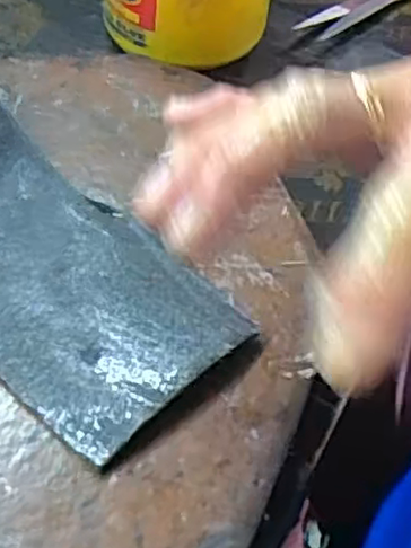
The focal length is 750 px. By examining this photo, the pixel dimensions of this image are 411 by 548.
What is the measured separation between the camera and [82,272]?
0.297 m

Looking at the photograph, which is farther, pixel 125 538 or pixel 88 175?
pixel 88 175

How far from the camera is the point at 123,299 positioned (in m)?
0.291

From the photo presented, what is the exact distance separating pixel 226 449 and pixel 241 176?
121 millimetres

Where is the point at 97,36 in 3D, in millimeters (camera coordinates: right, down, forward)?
(-63, -140, 427)

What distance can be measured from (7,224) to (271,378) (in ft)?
0.401

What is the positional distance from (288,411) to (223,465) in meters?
0.032

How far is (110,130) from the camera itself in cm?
35.9

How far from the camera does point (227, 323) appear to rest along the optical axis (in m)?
0.288

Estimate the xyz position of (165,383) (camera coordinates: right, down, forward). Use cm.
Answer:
(-1.4, 3.8, 27.0)

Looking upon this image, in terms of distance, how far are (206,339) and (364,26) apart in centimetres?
25.8

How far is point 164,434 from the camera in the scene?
0.896 feet

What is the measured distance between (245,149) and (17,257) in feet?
0.473

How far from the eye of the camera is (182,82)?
38.0cm

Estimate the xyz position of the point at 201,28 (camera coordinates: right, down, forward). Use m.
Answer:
(-0.002, -0.128, 0.380)

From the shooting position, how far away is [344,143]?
0.187m

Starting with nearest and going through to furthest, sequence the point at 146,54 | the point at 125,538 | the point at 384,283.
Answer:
1. the point at 384,283
2. the point at 125,538
3. the point at 146,54

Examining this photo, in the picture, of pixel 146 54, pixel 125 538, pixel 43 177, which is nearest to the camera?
pixel 125 538

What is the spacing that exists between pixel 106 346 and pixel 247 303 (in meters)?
0.060

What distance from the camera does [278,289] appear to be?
0.311 meters

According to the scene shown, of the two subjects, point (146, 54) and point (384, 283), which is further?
point (146, 54)

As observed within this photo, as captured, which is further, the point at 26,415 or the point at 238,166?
the point at 26,415

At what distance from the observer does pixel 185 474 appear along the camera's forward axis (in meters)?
0.266
